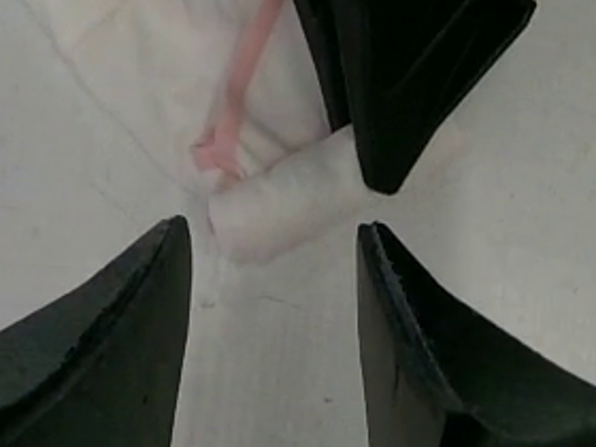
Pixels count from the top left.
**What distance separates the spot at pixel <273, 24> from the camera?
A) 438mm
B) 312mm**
B)

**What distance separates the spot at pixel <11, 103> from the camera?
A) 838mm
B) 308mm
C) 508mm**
B)

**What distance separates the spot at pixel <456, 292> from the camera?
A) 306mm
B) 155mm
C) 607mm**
A)

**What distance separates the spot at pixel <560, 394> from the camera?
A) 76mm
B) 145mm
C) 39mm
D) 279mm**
A)

